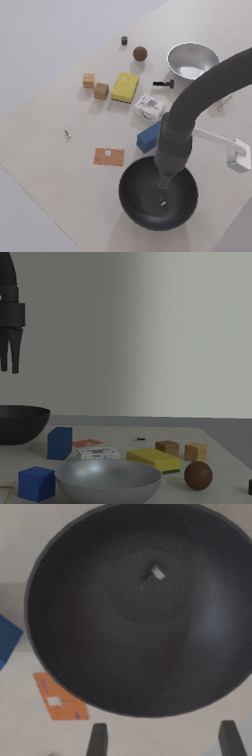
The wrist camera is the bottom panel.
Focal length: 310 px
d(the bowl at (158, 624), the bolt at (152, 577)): 6cm.
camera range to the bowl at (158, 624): 31cm.
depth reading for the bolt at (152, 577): 27cm.
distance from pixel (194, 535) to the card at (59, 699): 26cm.
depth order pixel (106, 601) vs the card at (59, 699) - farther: The card at (59, 699).
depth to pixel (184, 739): 41cm.
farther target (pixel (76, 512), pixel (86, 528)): Pixel (76, 512).
